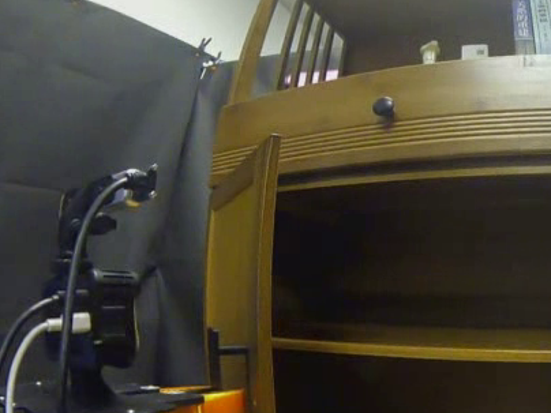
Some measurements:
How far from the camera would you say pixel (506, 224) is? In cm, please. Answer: 65.7 cm
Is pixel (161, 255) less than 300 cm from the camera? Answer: Yes
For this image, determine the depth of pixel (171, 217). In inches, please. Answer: 52.5 in
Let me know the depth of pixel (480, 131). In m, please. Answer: 0.423 m
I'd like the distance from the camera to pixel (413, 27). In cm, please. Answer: 90.4 cm
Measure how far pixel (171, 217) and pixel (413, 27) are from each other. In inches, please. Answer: 34.7 in
